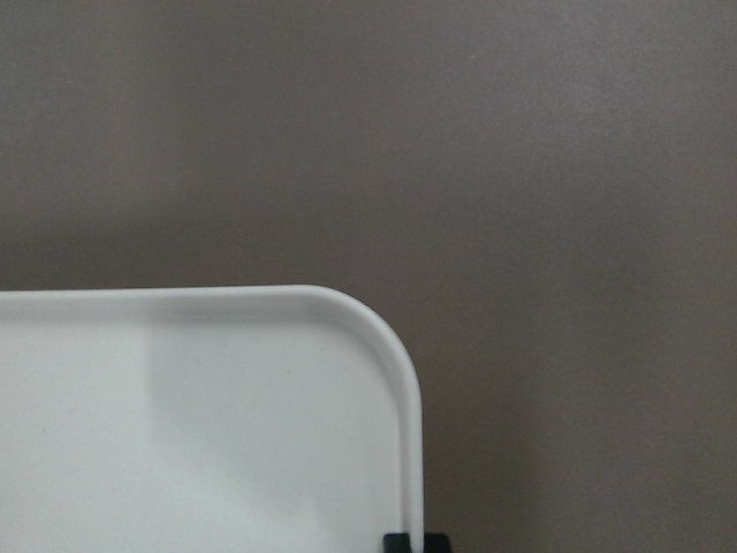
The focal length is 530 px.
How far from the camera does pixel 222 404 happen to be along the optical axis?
0.522ft

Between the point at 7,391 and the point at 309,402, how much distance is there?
97 millimetres

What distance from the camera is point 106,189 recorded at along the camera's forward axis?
0.276 m

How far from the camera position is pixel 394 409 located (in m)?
0.165

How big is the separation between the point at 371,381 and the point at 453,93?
148 millimetres

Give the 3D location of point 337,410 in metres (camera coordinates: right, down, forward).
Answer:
(-0.009, 0.040, 0.157)

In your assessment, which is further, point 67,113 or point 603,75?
point 67,113

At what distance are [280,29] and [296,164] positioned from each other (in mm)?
69

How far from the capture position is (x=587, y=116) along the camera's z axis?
234 mm

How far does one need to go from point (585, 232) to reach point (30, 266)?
0.277m

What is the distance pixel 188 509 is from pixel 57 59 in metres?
0.256

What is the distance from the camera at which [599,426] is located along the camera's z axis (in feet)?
0.734

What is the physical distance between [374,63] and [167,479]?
198mm

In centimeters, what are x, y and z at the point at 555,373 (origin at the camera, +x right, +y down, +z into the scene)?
(8.0, 4.3, 22.8)

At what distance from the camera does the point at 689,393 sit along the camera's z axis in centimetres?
21.9

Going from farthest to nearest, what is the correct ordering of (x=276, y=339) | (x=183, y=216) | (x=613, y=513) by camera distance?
(x=183, y=216), (x=613, y=513), (x=276, y=339)

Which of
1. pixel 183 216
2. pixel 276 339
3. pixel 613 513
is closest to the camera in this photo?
pixel 276 339

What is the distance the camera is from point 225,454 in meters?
0.155

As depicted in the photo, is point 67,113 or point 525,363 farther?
point 67,113

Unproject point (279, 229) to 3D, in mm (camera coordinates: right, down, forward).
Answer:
(-44, -22, 256)

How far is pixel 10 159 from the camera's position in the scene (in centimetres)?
28.8

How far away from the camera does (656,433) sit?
0.720ft

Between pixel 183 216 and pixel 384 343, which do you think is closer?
pixel 384 343
